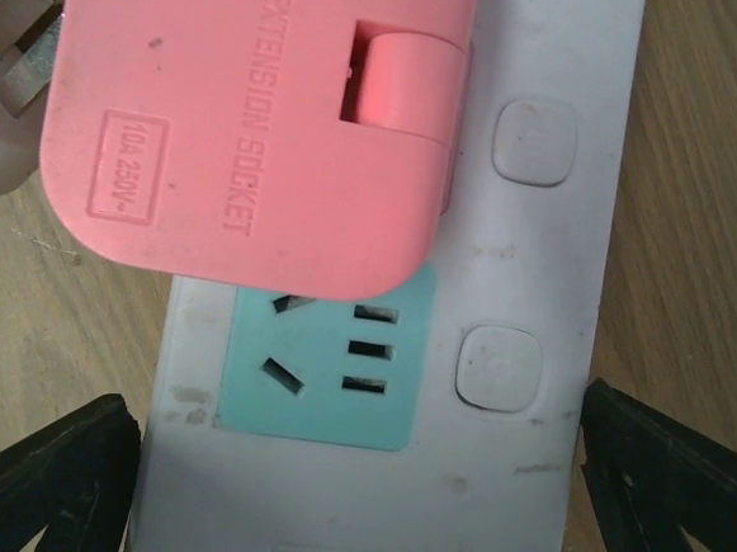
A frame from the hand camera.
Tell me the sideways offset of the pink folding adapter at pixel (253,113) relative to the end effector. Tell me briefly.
From here, 1.5 centimetres to the left.
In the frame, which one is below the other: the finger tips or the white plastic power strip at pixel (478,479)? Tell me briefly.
In the frame, the white plastic power strip at pixel (478,479) is below the finger tips.
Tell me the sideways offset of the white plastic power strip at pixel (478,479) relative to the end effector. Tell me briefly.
From here, 2.1 centimetres to the right.
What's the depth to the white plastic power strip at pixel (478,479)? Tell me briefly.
8.8 centimetres, roughly.
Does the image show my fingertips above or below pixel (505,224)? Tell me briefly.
In the image, the fingertips are below pixel (505,224).
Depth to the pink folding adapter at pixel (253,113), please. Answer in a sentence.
Its depth is about 6.9 centimetres.
